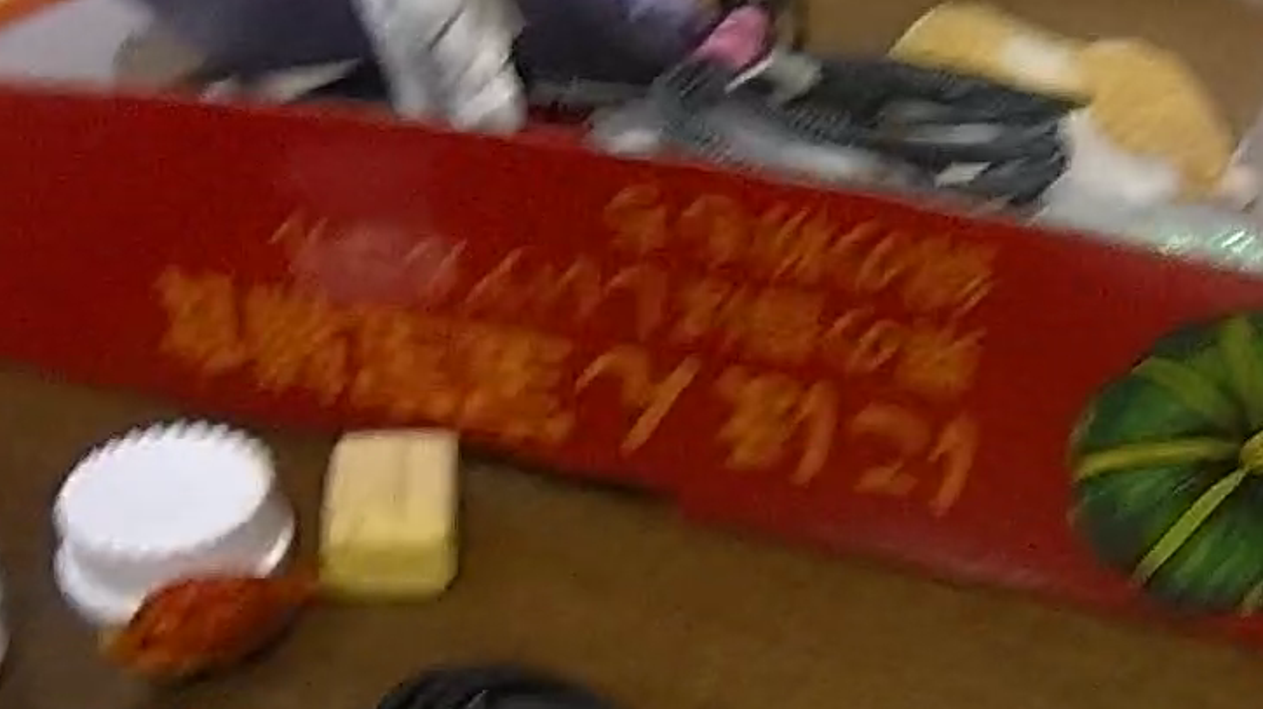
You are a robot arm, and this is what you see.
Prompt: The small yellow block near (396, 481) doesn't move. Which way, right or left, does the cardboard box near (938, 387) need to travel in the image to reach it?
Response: Left.

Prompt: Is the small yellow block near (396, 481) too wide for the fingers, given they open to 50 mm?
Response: No.

